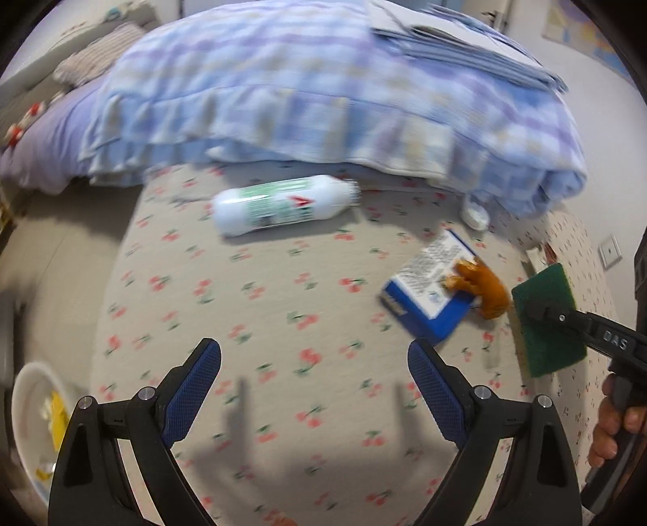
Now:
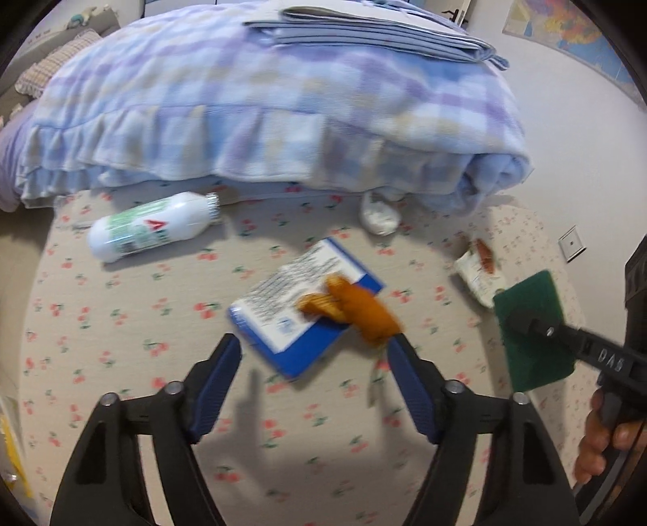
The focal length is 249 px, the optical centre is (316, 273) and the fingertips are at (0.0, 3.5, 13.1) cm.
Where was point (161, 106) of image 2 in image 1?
[296, 90]
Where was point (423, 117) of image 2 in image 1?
[515, 136]
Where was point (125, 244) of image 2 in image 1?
[262, 218]
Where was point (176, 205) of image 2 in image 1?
[320, 185]
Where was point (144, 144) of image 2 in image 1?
[277, 124]
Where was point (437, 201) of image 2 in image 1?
[514, 205]
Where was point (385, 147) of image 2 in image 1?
[489, 158]
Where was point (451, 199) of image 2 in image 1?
[524, 204]
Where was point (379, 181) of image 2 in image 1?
[479, 185]
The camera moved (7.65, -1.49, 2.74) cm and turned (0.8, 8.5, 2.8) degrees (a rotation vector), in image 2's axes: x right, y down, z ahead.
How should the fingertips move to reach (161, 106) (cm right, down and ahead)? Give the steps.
In image 1: (296, 90)
Lens distortion: too large to triangulate
Depth by eye ≈ 13.7 cm
Right of the camera ≈ -12.5 cm
Down from the camera ≈ -13.5 cm
From the fingertips = (right, down, depth) - fingertips = (-12.5, -13.5, 13.7) - (0.0, 3.5, 13.1) = (-12.5, -17.0, 0.6) cm
Between the fingers? no
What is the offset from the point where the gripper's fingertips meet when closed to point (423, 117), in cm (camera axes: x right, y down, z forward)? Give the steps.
In image 1: (515, 136)
Lens distortion: too large to triangulate
Depth by eye ≈ 15.5 cm
Right of the camera ≈ 8.5 cm
Down from the camera ≈ -12.2 cm
From the fingertips = (right, down, depth) - fingertips = (8.5, -12.2, 15.5) - (0.0, 3.5, 13.1) = (8.5, -15.7, 2.4) cm
Between the fingers? no
